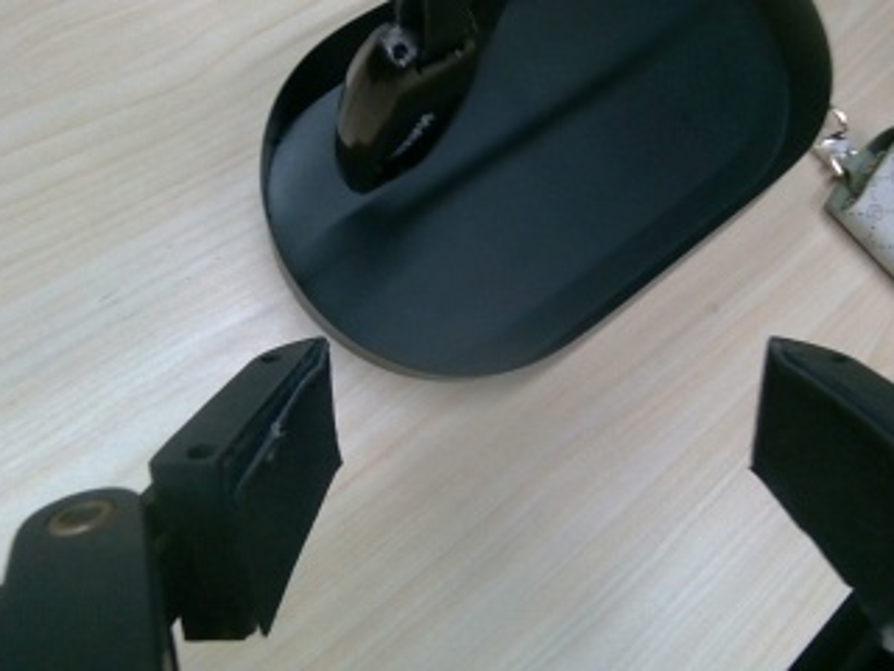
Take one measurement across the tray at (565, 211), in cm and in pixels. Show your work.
True size ~ 23.4 cm
Opposite edges: (264, 188), (764, 188)
Size in pixels = 764 - 264 = 500 px
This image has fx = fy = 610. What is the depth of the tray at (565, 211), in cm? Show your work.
Depth = focal length * true size / size in pixels = 610 * 23.4 / 500 = 28.5 cm
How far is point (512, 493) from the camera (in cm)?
25.5
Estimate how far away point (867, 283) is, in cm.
32.6
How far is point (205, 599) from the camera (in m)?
0.069
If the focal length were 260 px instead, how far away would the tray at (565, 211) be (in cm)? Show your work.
Depth = focal length * true size / size in pixels = 260 * 23.4 / 500 = 12.2 cm
